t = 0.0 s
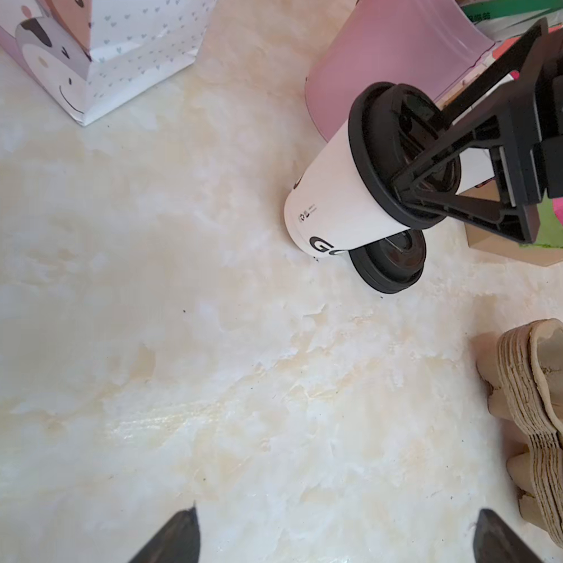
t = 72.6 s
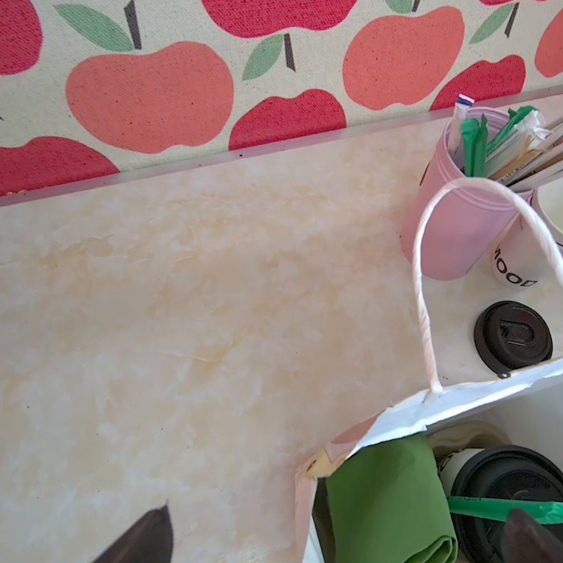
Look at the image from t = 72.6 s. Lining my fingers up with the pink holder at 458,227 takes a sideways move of 13.4 centimeters right.
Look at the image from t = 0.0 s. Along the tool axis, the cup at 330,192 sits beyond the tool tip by 19.3 centimeters.
